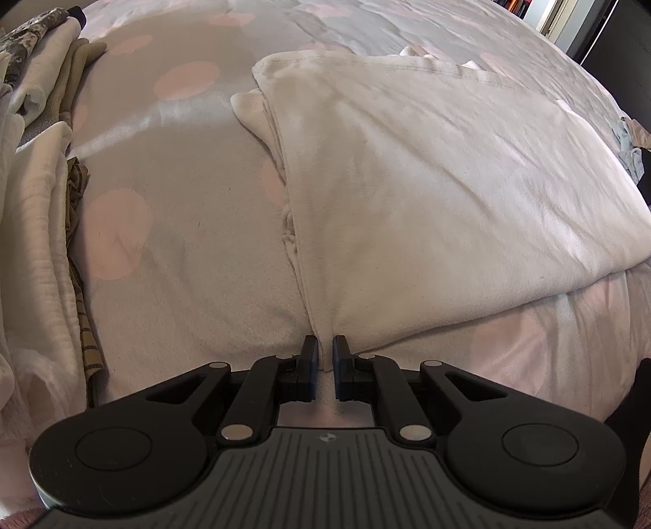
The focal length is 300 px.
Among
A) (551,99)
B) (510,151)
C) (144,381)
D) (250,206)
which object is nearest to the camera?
(144,381)

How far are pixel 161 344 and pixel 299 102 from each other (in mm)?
190

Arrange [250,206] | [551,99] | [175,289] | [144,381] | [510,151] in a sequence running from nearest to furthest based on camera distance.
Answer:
[144,381]
[175,289]
[250,206]
[510,151]
[551,99]

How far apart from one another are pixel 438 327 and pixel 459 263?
0.04 meters

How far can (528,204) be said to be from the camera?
0.650 ft

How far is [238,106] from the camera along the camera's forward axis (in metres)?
0.21

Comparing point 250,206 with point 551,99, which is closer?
point 250,206

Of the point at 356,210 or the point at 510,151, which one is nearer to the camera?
the point at 356,210

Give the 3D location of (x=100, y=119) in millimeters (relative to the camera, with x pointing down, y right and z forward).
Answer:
(-150, -223, 207)

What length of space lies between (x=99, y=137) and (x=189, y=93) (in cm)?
9.5

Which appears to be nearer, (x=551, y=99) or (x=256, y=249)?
(x=256, y=249)

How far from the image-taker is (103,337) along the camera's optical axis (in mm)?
141

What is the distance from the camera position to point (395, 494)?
0.141ft

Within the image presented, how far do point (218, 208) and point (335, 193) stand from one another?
0.07 meters

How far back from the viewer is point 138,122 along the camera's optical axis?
0.21 metres

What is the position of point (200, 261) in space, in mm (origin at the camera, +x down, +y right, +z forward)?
(-6, -74, 167)

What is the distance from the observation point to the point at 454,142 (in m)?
0.21

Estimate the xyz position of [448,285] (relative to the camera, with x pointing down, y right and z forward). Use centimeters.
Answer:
(0.8, 6.8, 16.0)

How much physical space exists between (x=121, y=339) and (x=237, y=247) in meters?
0.09

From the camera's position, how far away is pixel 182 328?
0.495 feet

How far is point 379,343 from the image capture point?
0.493 feet

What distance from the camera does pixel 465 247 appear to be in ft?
0.56
